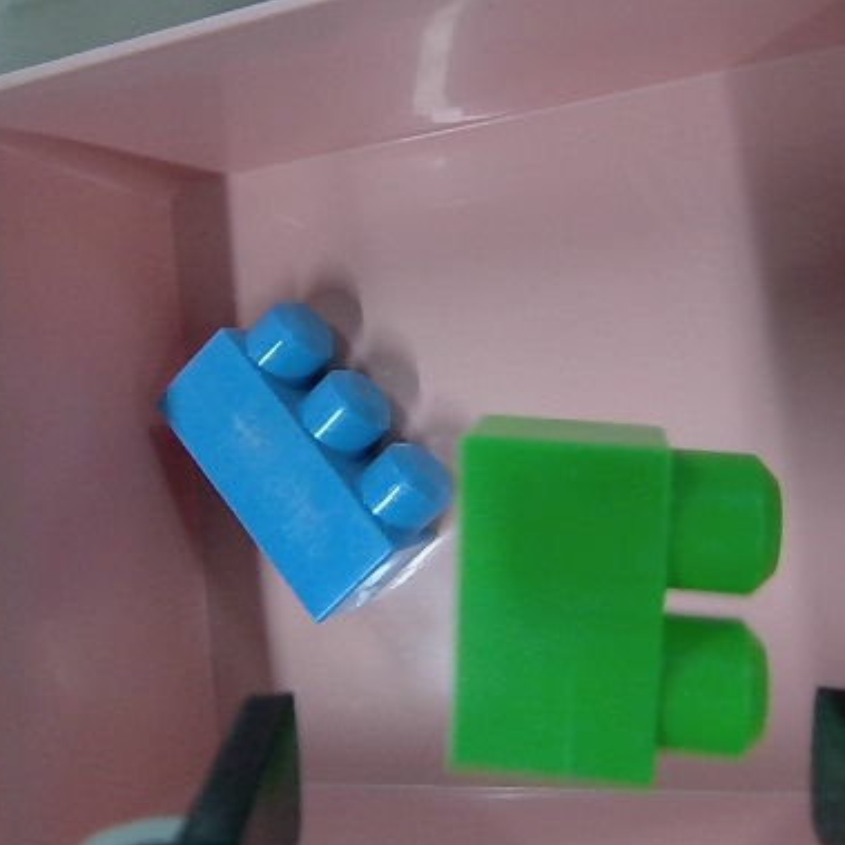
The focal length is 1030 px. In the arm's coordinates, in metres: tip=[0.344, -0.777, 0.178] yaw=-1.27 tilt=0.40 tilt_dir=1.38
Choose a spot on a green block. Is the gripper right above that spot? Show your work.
Green block: at (587, 518)
Spot straight below the gripper: (554, 736)
Offset right in the picture ≈ 0.007 m
Offset up in the picture ≈ 0.035 m
Picture right, in the arm's axes = (cos(yaw), sin(yaw)) = (cos(-1.27), sin(-1.27)) = (0.296, -0.955)
Picture up, in the arm's axes = (-sin(yaw), cos(yaw)) = (0.955, 0.296)
Move = offset right × picture right + offset up × picture up = 0.007 × (0.296, -0.955) + 0.035 × (0.955, 0.296) = (0.035, 0.004) m
Goal = tip + move = (0.344, -0.777) + (0.035, 0.004) = (0.379, -0.773) m
Distance to move = √(0.035² + 0.004²) = 0.035 m
Lined up (within 0.02 m)? 0.035 ≥ 0.02, so no
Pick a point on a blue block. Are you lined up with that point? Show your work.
Blue block: at (279, 435)
Spot straight below the gripper: (554, 736)
Offset right in the picture ≈ -0.129 m
Offset up in the picture ≈ 0.050 m
Picture right, in the arm's axes = (cos(yaw), sin(yaw)) = (cos(-1.27), sin(-1.27)) = (0.296, -0.955)
Picture up, in the arm's axes = (-sin(yaw), cos(yaw)) = (0.955, 0.296)
Move = offset right × picture right + offset up × picture up = -0.129 × (0.296, -0.955) + 0.050 × (0.955, 0.296) = (0.010, 0.138) m
Goal = tip + move = (0.344, -0.777) + (0.010, 0.138) = (0.354, -0.639) m
Distance to move = √(0.010² + 0.138²) = 0.138 m
Lined up (within 0.02 m)? 0.138 ≥ 0.02, so no
